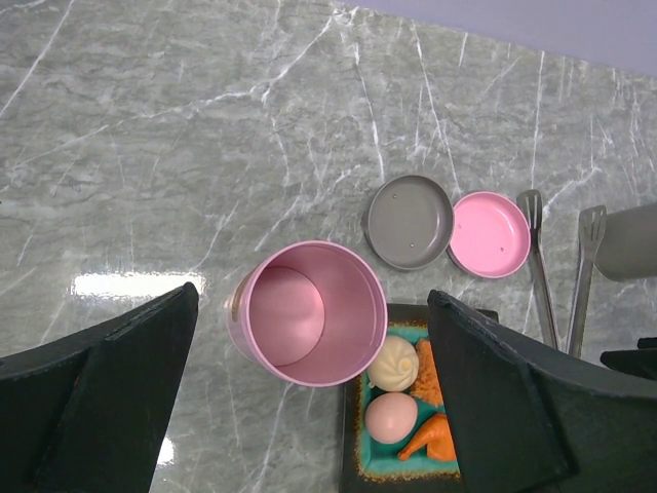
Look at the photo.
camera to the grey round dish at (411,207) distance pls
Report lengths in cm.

~48.9 cm

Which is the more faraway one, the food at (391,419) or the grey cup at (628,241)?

the grey cup

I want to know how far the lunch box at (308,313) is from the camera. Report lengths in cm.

~43.6 cm

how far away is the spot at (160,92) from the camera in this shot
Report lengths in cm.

~43.2 cm

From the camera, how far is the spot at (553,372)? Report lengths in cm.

~7.4 cm

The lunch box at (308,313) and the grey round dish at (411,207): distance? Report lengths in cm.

~17.9 cm

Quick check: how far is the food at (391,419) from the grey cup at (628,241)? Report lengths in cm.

~42.2 cm

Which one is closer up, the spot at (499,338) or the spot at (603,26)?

the spot at (499,338)

